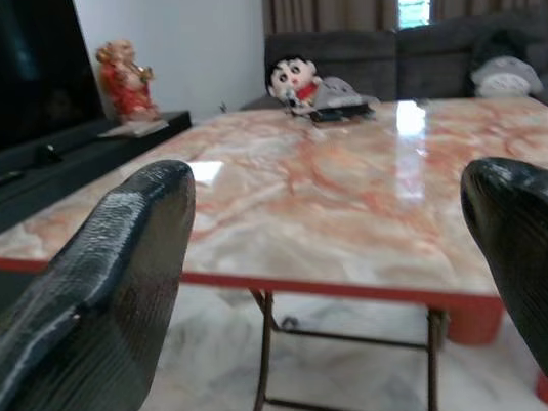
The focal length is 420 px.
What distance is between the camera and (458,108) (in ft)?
3.250

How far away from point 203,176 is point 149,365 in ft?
2.166

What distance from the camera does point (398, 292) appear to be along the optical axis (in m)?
0.376

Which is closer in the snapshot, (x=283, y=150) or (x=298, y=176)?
(x=298, y=176)

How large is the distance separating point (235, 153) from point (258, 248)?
406mm

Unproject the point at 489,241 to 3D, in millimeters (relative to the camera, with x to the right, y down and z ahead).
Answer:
(47, 8, 91)

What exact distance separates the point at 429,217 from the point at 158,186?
18.11 inches

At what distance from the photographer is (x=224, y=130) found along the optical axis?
105.6 cm

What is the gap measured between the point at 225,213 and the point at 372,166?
260mm

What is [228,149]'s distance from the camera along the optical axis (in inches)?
34.80

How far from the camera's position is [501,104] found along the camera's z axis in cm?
99.5

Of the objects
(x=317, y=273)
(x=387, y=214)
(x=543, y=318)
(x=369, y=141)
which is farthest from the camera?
(x=369, y=141)

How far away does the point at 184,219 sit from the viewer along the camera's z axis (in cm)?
9.5

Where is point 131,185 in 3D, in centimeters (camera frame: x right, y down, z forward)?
(-2.7, -0.4, 7.7)

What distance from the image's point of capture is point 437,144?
0.757 metres

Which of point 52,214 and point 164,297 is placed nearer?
point 164,297

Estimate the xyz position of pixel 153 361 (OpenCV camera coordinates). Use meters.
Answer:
(-0.023, 0.029, 0.079)

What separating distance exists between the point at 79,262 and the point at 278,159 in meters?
0.716

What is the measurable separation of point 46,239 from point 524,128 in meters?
0.853

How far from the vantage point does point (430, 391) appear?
2.903 ft

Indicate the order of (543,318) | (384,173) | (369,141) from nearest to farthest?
(543,318)
(384,173)
(369,141)

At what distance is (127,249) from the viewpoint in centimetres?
6.3

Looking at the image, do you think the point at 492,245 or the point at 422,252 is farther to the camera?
the point at 422,252
